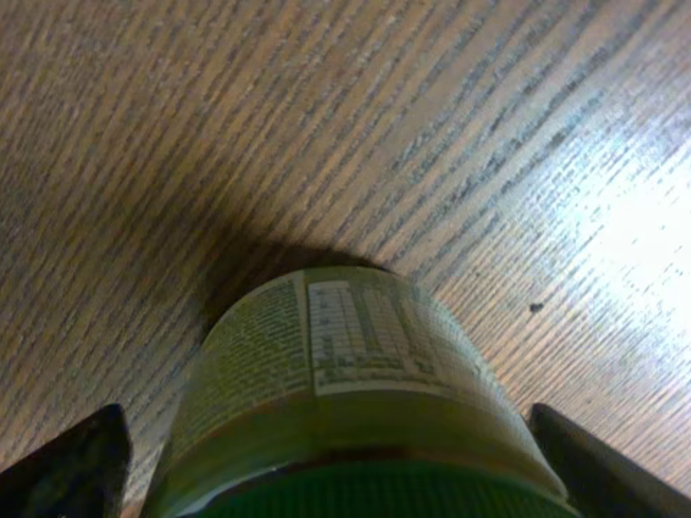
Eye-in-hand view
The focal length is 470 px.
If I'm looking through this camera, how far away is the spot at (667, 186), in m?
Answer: That's 0.108 metres.
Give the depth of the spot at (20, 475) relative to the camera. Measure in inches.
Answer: That's 2.5 inches.
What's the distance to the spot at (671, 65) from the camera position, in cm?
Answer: Depth: 9.8 centimetres.
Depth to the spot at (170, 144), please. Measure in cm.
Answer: About 9.5 centimetres.
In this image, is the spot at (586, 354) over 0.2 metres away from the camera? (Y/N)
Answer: N.
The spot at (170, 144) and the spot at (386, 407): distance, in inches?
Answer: It comes to 2.7 inches.
